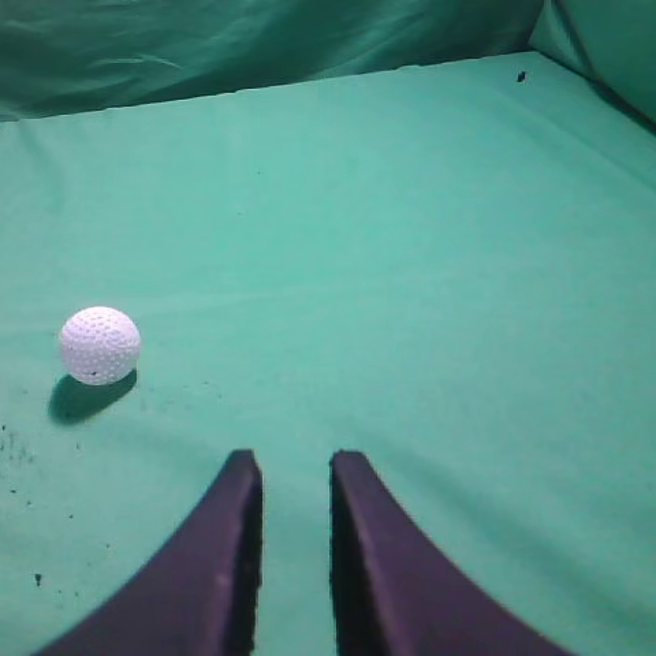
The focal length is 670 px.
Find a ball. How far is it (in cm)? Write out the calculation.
Pixel: (99, 340)
Opposite edges: (60, 345), (140, 345)
Span in the image = 140 - 60 = 80 px
Physical span ≈ 3.7 cm
Depth = focal length * physical span / span in the image = 670 * 3.7 / 80 = 31.0 cm
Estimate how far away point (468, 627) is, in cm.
6.8
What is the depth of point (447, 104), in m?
0.56
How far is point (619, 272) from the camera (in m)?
0.35
